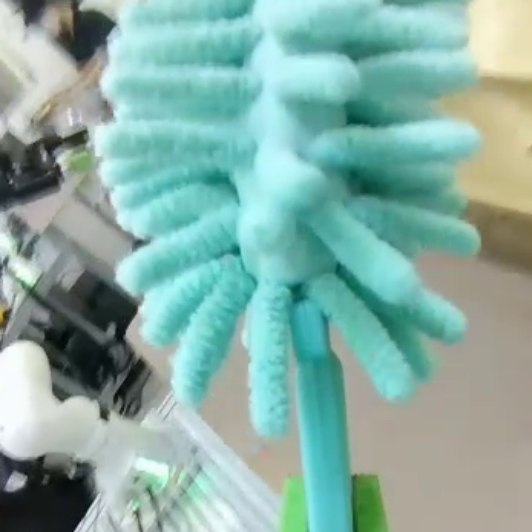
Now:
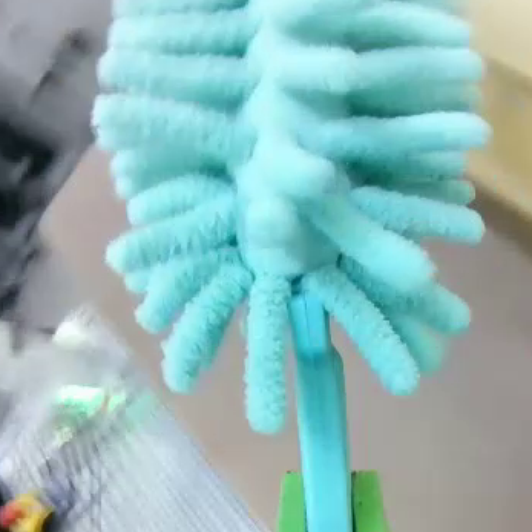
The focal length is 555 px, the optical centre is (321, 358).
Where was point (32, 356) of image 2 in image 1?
[116, 425]
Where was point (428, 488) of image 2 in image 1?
[436, 457]
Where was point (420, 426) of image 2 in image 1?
[426, 411]
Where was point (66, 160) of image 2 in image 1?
hidden
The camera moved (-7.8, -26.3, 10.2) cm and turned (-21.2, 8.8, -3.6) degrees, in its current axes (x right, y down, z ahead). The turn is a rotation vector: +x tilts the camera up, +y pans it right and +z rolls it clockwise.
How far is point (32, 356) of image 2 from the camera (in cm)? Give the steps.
In image 1: (116, 425)
Lens distortion: too large to triangulate
Depth: about 84.1 cm
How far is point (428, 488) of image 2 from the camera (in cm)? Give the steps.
In image 1: (436, 457)
Lens distortion: small
Without the rotation = (436, 457) rotated by (21.2, -8.8, 3.6) degrees = (349, 253)
Shift in y = 253 - 488 = -235 px
Pixels from centre = 253 - 358 = -105 px
Depth = (focal length * move down - pixels from centre * move ahead) / shift = (555 * (-26.3) - (-105) * 10.2) / (-235) = (-14596.5 - (-1071)) / (-235) = -13525.5 / (-235) = 57.6 cm
